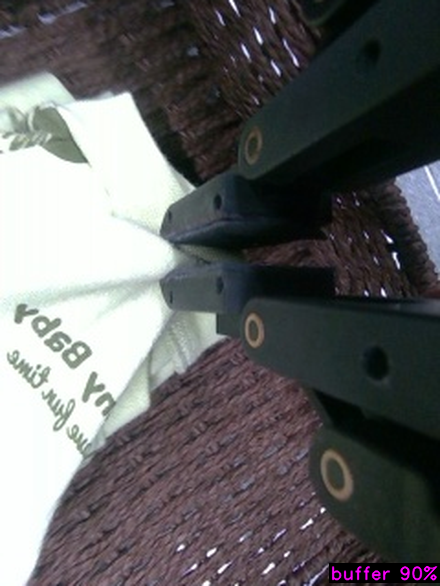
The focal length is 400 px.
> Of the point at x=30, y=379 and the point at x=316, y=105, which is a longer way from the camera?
the point at x=30, y=379
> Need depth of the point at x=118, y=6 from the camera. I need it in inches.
around 6.0 inches
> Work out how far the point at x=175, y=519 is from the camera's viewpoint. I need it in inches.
around 6.6 inches
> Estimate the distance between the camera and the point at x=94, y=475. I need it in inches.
around 6.2 inches
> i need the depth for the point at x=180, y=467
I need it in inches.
around 6.6 inches
